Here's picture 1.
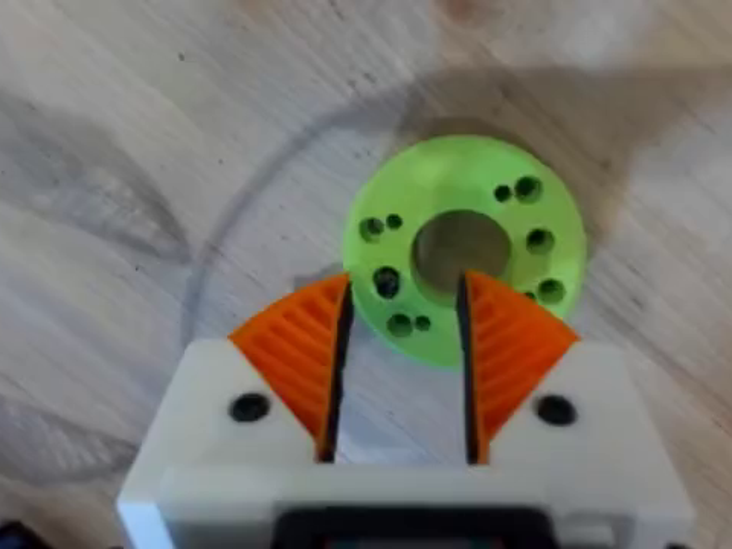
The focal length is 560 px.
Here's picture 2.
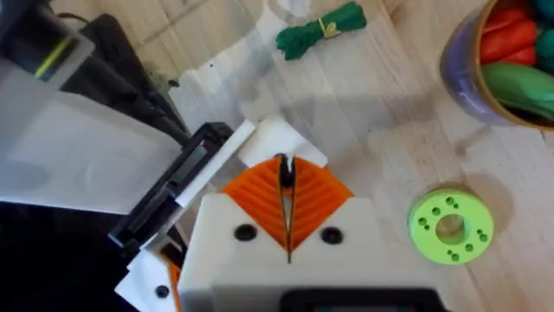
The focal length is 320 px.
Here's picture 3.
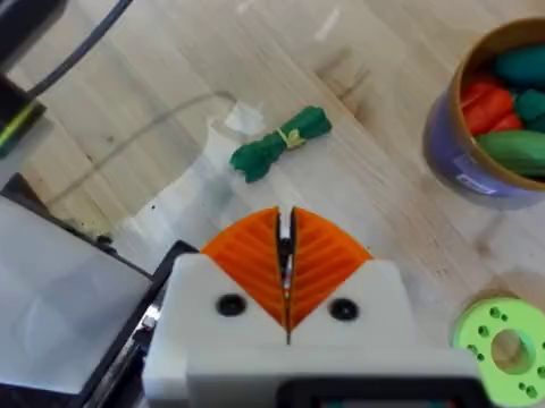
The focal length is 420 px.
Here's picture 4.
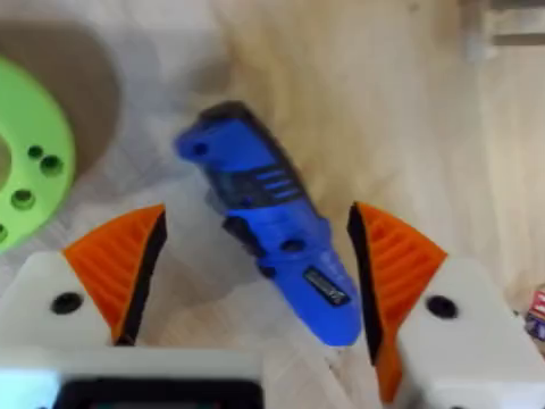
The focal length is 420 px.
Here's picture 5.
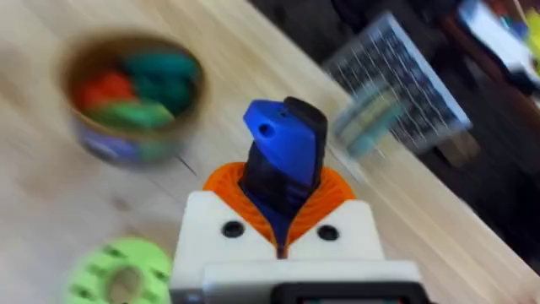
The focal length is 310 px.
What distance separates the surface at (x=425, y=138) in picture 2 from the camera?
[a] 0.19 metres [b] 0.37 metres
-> b
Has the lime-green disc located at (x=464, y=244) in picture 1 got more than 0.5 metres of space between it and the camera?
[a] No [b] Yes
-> a
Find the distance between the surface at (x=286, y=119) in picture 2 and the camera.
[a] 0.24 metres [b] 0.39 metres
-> b
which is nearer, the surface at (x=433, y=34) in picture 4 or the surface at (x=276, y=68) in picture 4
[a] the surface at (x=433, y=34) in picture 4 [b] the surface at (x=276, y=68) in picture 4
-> b
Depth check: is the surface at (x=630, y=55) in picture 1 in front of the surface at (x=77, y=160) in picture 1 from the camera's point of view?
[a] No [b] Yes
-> b
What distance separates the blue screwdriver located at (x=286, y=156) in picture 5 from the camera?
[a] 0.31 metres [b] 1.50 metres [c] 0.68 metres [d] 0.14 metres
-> d
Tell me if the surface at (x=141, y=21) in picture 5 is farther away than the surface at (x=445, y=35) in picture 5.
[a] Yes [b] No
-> b
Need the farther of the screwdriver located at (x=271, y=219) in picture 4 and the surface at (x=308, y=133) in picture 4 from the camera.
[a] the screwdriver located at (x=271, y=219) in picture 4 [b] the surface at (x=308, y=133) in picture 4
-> b
